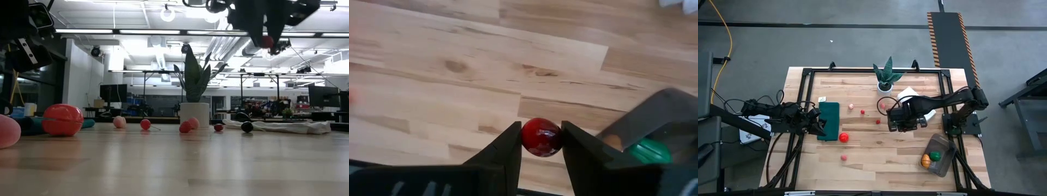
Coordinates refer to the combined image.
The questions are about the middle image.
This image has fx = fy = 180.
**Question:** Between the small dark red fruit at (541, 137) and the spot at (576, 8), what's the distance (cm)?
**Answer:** 18.2 cm

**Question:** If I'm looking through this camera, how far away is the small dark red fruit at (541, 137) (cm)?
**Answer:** 9.0 cm

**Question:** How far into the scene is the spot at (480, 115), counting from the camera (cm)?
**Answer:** 29.3 cm

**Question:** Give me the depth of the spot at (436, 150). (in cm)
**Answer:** 34.0 cm

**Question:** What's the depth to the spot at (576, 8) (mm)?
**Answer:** 210 mm

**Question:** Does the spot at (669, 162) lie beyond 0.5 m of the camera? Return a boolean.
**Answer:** false

